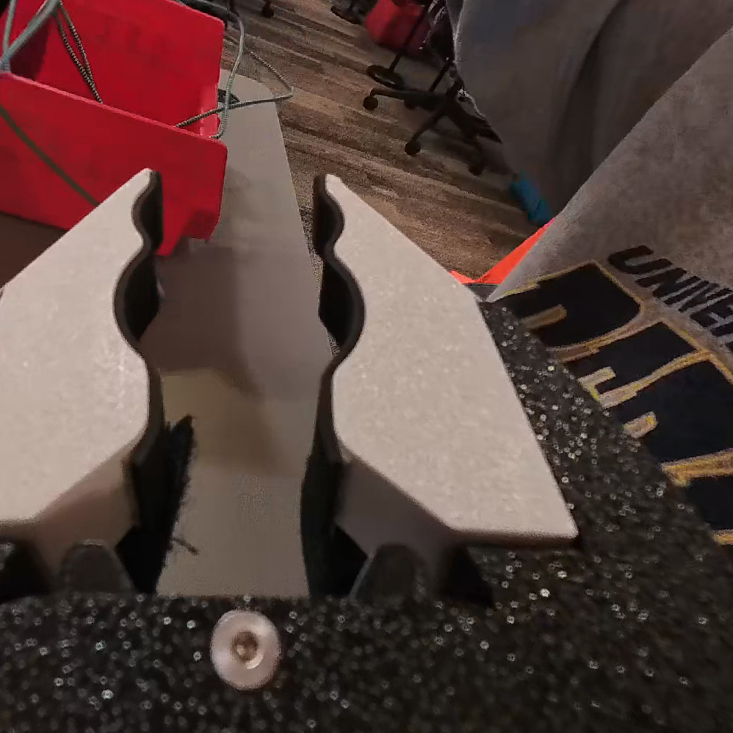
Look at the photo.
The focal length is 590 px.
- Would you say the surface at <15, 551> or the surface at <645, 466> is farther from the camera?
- the surface at <645, 466>
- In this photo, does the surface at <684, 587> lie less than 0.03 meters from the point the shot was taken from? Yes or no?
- no
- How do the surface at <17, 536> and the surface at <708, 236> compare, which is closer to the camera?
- the surface at <17, 536>
